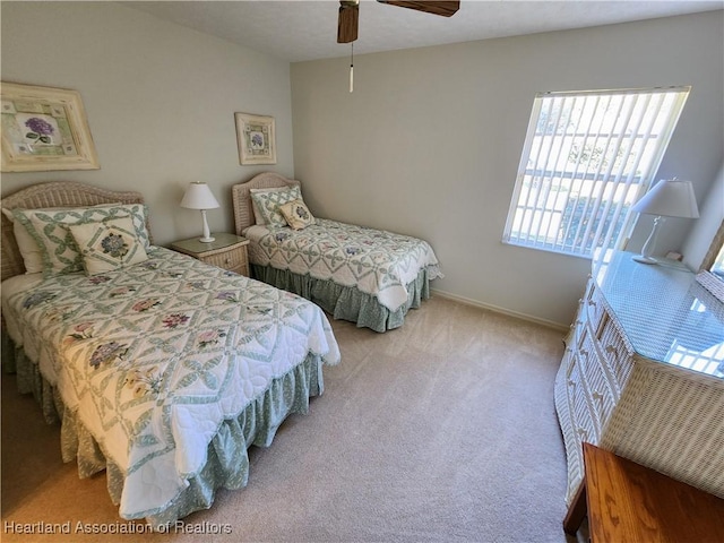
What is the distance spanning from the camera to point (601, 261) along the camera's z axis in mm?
1945

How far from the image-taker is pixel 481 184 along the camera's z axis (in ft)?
9.01

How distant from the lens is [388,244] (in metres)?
2.88

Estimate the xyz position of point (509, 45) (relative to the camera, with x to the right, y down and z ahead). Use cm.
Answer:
(114, -174, 236)

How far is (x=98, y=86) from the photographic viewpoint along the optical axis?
83.2 inches

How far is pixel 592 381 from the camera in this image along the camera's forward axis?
1426 millimetres

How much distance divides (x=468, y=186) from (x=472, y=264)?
0.75 metres

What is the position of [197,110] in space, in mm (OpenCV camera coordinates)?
(-1454, -1424, 2695)

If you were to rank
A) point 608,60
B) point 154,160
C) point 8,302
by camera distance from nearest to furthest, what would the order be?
point 8,302 < point 608,60 < point 154,160

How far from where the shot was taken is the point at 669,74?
1.93m

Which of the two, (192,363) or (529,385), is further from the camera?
(529,385)

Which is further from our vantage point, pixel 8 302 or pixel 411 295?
pixel 411 295

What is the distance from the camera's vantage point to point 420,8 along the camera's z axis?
1197 mm

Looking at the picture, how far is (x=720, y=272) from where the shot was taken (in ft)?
5.21

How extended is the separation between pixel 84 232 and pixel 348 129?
8.07ft

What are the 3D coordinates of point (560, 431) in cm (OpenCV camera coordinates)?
(113, 91, 174)

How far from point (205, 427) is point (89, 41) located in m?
2.59

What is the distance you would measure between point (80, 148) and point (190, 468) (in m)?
2.28

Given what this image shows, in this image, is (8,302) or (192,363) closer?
(192,363)

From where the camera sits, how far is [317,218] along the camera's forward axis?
3.65m

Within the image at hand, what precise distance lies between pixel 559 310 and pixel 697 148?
1.41 metres

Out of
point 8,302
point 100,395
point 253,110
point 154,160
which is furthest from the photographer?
point 253,110

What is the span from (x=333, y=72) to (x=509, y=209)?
7.42 ft
